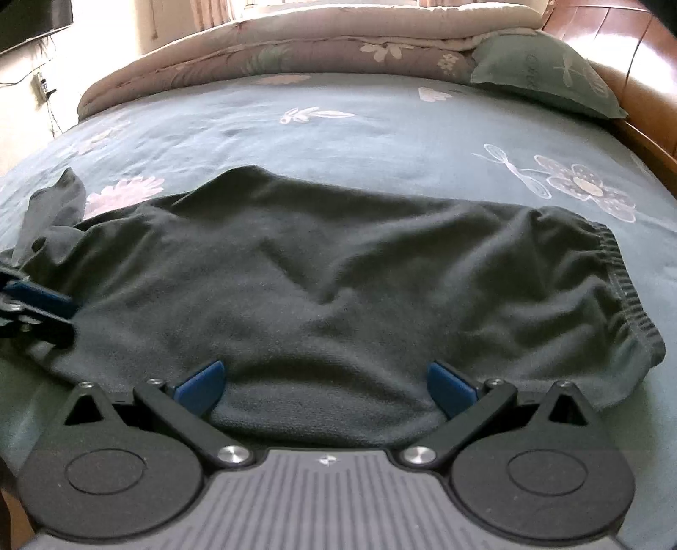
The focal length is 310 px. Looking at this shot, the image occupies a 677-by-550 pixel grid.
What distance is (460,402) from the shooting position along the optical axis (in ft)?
0.33

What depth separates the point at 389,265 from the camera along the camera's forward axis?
0.19 metres

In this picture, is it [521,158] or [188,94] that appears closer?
[521,158]

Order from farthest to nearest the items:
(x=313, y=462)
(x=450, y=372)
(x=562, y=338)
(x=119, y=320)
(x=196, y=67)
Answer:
(x=196, y=67)
(x=119, y=320)
(x=562, y=338)
(x=450, y=372)
(x=313, y=462)

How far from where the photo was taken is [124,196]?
300 mm

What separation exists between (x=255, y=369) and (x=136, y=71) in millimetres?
1366

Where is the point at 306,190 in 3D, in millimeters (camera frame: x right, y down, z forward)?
(-17, -77, 234)

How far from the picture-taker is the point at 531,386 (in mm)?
126

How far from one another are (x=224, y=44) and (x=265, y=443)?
1.09 m

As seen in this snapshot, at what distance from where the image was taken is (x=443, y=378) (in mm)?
118

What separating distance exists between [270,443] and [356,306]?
0.09 meters

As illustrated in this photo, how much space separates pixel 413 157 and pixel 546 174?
6.81 inches

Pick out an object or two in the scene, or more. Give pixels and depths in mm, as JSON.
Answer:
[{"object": "bed", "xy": [339, 127], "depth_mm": 378}, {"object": "green pillow", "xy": [546, 72], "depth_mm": 475}, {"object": "dark grey garment", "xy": [339, 275], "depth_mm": 186}, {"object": "folded floral quilt", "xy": [296, 47], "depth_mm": 714}]

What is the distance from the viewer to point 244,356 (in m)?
0.15

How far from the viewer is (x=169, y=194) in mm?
287

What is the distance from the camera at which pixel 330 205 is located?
225mm

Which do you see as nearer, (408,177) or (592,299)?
(592,299)

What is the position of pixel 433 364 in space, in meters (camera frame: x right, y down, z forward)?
(0.047, 0.033, 0.135)
